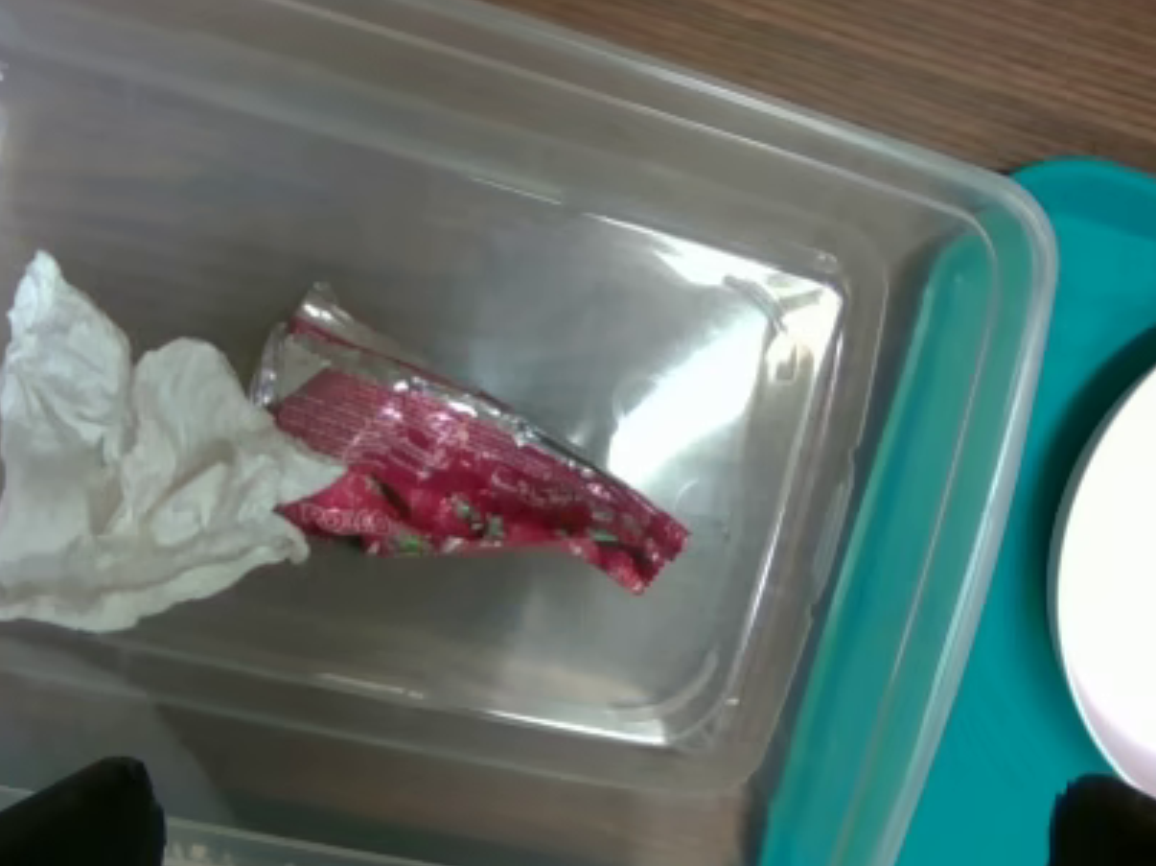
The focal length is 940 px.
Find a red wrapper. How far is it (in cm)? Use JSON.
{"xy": [464, 481], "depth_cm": 25.9}
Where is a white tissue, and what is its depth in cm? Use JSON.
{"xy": [156, 467], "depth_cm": 23.8}
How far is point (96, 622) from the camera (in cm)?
26.8
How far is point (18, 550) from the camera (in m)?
0.262
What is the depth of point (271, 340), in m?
0.261
